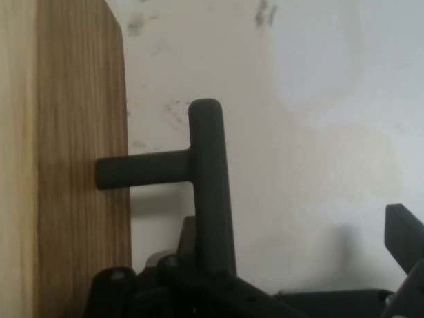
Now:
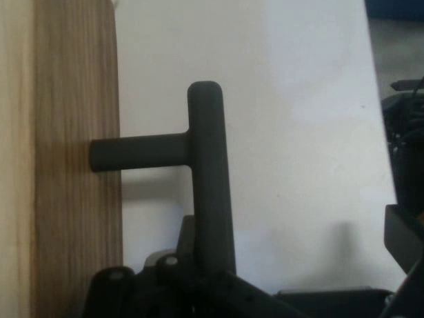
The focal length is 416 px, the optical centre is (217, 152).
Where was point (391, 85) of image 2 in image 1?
out of view
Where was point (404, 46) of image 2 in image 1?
out of view
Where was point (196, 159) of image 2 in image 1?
moved
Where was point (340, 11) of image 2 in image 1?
out of view
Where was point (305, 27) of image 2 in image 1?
out of view
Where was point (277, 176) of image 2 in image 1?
out of view
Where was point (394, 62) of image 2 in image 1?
out of view
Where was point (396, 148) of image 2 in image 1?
out of view
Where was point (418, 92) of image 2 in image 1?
out of view
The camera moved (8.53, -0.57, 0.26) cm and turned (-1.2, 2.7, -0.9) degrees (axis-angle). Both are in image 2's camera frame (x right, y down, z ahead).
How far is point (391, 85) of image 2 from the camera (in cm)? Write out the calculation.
Match in image 1: out of view, so can't triangulate
Depth by eye ≈ 80.2 cm
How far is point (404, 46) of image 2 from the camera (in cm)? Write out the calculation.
Match in image 1: out of view, so can't triangulate
Depth by eye ≈ 82.3 cm
